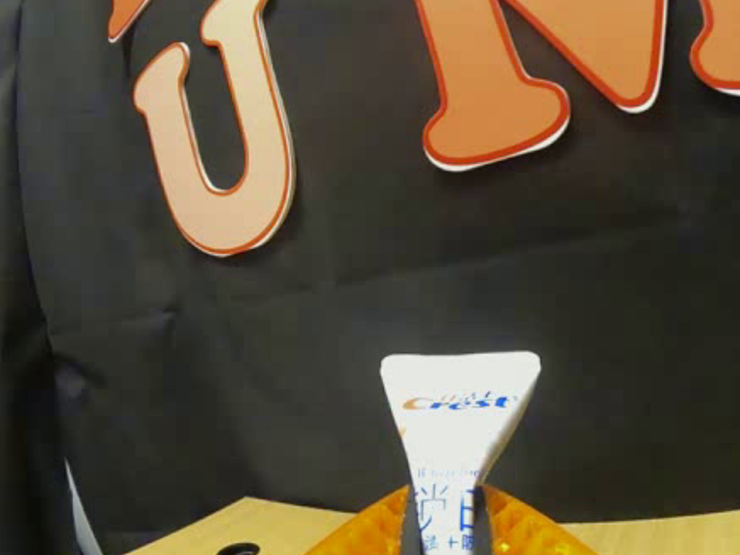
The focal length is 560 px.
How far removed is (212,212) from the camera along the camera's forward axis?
595 mm

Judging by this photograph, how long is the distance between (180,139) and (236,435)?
421mm

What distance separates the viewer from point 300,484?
0.61 m

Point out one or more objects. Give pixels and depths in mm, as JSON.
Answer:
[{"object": "toothpaste", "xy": [459, 442], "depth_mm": 149}]

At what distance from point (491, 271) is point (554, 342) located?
80mm

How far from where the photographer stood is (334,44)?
441 mm

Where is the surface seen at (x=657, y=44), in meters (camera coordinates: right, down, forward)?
(0.184, -0.173, 0.287)

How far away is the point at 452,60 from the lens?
379 mm

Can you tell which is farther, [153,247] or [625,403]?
[153,247]

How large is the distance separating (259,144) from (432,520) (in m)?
0.47

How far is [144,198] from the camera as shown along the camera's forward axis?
26.67 inches

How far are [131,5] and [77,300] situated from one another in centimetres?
50.2

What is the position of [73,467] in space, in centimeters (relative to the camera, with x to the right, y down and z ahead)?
(-54.7, 39.0, 82.0)

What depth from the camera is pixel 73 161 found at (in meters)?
0.73

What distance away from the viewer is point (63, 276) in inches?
29.86

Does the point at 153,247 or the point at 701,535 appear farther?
the point at 153,247

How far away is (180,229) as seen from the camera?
642mm

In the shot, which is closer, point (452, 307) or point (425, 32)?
point (425, 32)
